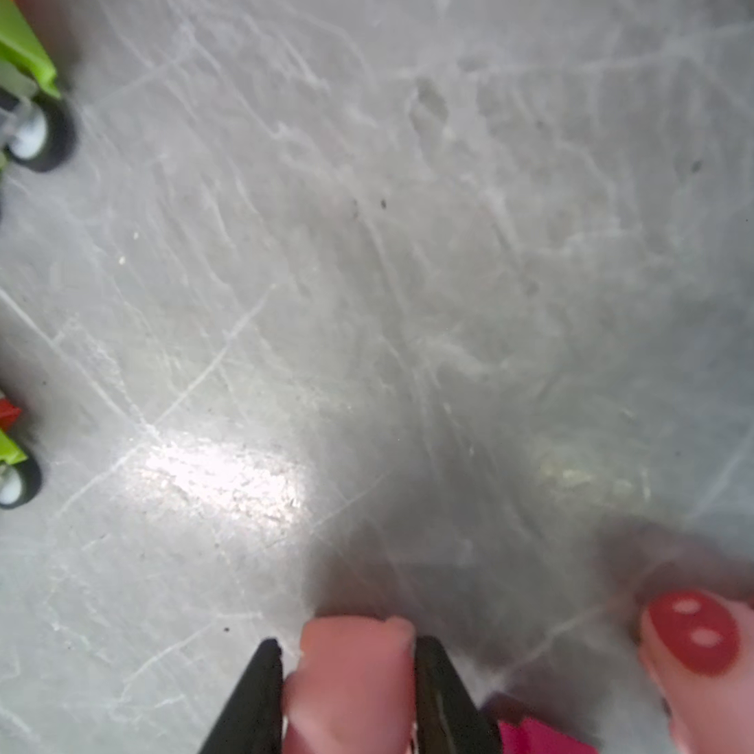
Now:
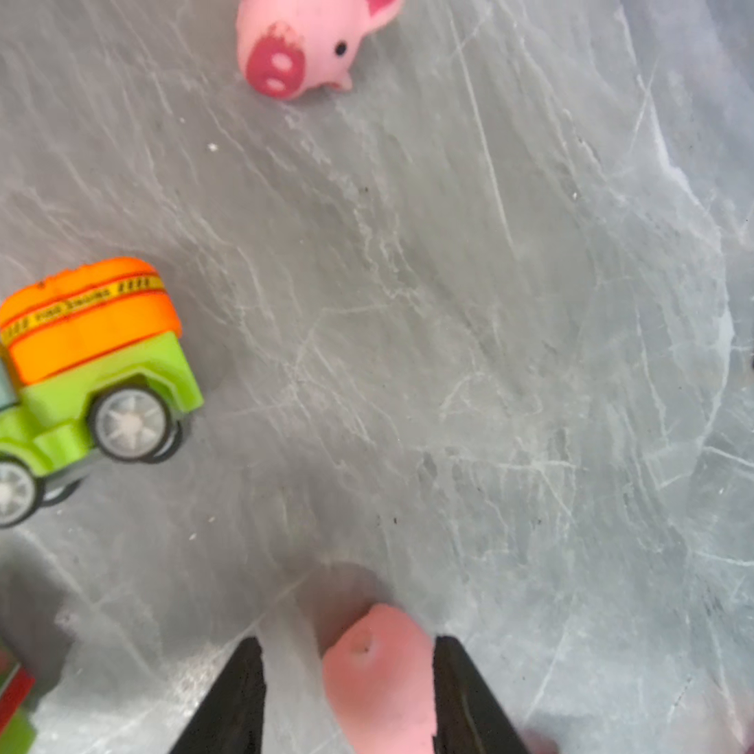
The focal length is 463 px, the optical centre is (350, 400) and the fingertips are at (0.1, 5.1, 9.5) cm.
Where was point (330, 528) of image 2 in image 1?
[284, 228]
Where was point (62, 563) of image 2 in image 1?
[15, 301]
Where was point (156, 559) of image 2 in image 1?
[93, 289]
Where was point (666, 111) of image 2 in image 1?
out of view
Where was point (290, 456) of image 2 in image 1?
[205, 132]
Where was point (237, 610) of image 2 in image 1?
[192, 346]
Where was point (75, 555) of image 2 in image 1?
[22, 292]
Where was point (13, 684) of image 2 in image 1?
out of view
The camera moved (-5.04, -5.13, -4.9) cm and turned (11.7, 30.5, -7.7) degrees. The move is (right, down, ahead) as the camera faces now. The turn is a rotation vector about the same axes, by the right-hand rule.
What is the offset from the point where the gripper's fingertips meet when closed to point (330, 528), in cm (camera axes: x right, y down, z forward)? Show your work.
Match in image 1: (284, 228)
Lens distortion: small
Corrected for the turn = (284, 228) rotated by (-11.7, -30.5, 7.7) degrees = (20, 277)
Disparity in x = 20 − 330 = -310 px
Pixels from centre = 20 − 350 = -330 px
Depth = (focal length × move right − pixels from centre × move ahead) / disparity = (463 × (-5.04) − (-330) × (-4.9)) / (-310) = (-2333.52 − 1617) / (-310) = -3950.52 / (-310) = 12.7 cm
Right of the camera ≈ -0.5 cm
Down from the camera ≈ 3.3 cm
Offset = (right, down, depth) − fingertips = (-0.5, 3.3, 12.7) − (0.1, 5.1, 9.5) = (-0.6, -1.8, 3.2) cm
Is that point where the fingertips would close? no
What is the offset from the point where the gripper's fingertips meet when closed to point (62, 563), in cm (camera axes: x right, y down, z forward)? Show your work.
Match in image 1: (15, 301)
Lens distortion: small
Corrected for the turn = (15, 301) rotated by (-11.7, -30.5, 7.7) degrees = (-614, 245)
Disparity in x = -614 − 62 = -676 px
Pixels from centre = -614 − 350 = -964 px
Depth = (focal length × move right − pixels from centre × move ahead) / disparity = (463 × (-5.04) − (-964) × (-4.9)) / (-676) = (-2333.52 − 4723.6) / (-676) = -7057.12 / (-676) = 10.4 cm
Right of the camera ≈ -6.5 cm
Down from the camera ≈ 3.4 cm
Offset = (right, down, depth) − fingertips = (-6.5, 3.4, 10.4) − (0.1, 5.1, 9.5) = (-6.6, -1.7, 0.9) cm
Is that point where the fingertips would close? no
